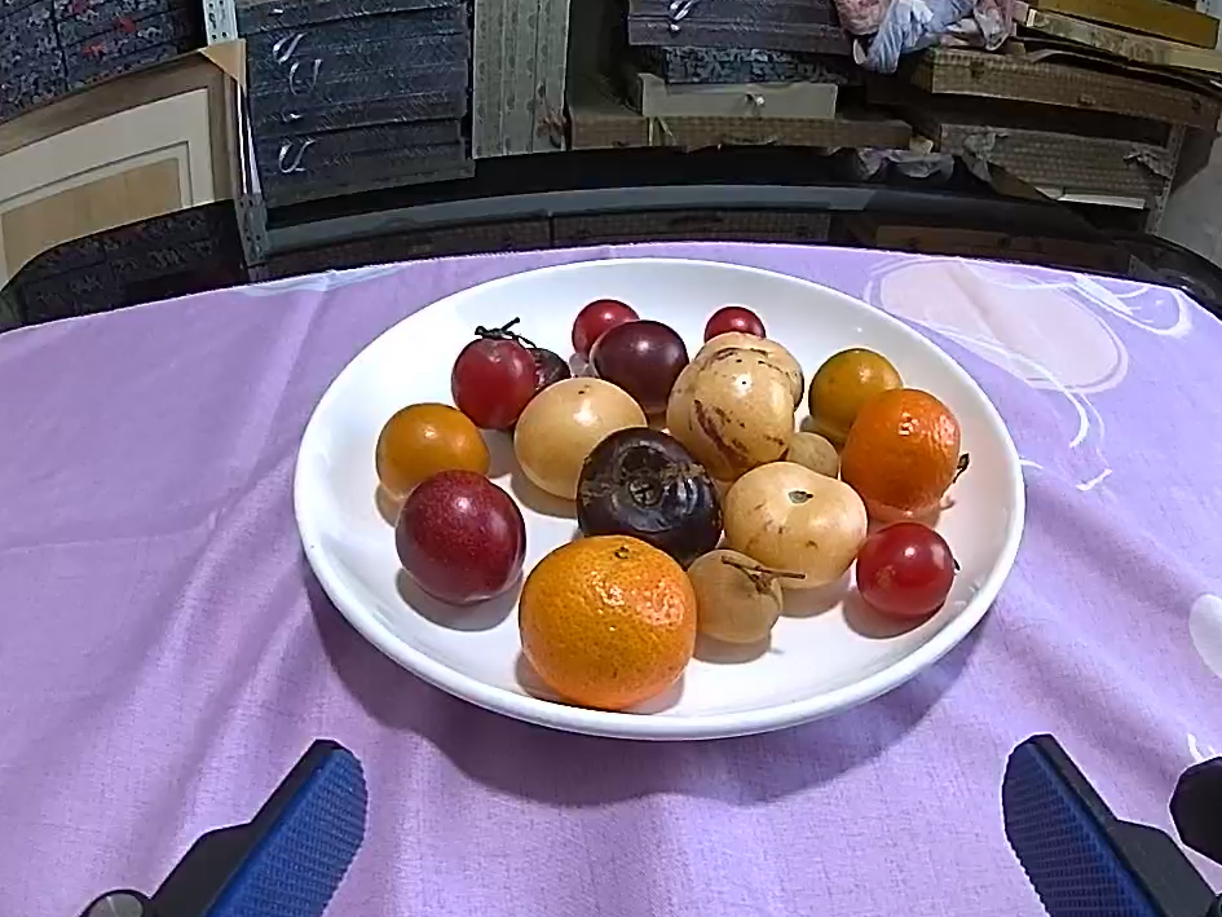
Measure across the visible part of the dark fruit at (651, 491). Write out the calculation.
Actual span ≈ 4.5 cm
Edges: (582, 471), (720, 511)
Apparent span = √((720 − 582)² + (511 − 471)²) = 144 px
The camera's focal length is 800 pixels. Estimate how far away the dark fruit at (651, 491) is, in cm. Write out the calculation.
Depth = focal length × actual span / apparent span = 800 × 4.5 / 144 = 25.0 cm
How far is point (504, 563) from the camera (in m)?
0.23
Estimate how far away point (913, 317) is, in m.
0.43
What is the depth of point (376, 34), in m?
1.07
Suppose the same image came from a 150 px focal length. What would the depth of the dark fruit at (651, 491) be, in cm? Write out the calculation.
Depth = focal length × actual span / apparent span = 150 × 4.5 / 144 = 4.7 cm
